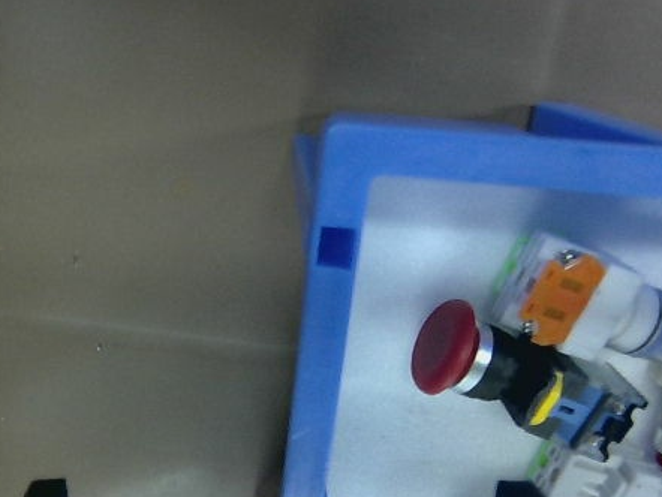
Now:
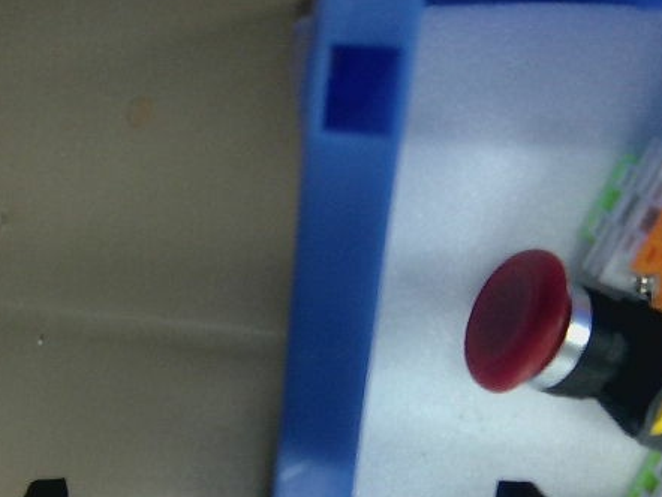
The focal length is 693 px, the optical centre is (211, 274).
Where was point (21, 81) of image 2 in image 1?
[100, 167]
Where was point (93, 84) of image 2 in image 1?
[151, 171]
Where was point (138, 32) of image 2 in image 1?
[184, 136]
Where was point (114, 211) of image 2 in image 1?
[162, 259]
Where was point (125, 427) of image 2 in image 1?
[164, 412]
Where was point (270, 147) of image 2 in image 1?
[275, 218]
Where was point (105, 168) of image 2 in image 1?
[157, 229]
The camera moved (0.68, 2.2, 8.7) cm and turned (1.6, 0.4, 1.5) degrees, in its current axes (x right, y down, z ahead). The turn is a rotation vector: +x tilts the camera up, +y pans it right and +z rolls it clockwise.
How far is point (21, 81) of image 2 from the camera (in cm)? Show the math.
In image 1: (100, 167)
Lens distortion: small
Corrected for the turn = (100, 167) rotated by (-1.6, -0.4, -1.5) degrees = (93, 190)
Shift in y = 190 − 81 = 109 px
Pixels from centre = 190 − 274 = -84 px
Depth = (focal length × move down − pixels from centre × move ahead) / shift = (693 × 2.2 − (-84) × 8.7) / 109 = (1524.6 − (-730.8)) / 109 = 2255.4 / 109 = 20.7 cm
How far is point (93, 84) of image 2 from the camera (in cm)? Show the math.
In image 1: (151, 171)
Lens distortion: small
Corrected for the turn = (151, 171) rotated by (-1.6, -0.4, -1.5) degrees = (144, 192)
Shift in y = 192 − 84 = 108 px
Pixels from centre = 192 − 274 = -82 px
Depth = (focal length × move down − pixels from centre × move ahead) / shift = (693 × 2.2 − (-82) × 8.7) / 108 = (1524.6 − (-713.4)) / 108 = 2238 / 108 = 20.7 cm
